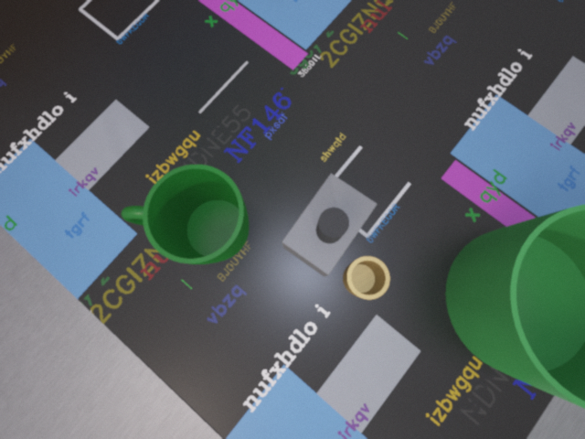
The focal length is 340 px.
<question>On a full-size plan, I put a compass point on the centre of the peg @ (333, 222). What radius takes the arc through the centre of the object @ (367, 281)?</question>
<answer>4.7 cm</answer>
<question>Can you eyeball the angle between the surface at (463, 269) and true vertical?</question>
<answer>1 degree</answer>
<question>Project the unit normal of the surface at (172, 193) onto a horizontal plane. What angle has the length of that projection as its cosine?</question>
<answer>4 degrees</answer>
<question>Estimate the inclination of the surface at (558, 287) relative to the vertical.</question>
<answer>90 degrees</answer>
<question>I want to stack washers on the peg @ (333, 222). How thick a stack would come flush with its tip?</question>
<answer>3.4 cm</answer>
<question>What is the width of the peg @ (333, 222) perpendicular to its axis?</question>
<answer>2.1 cm</answer>
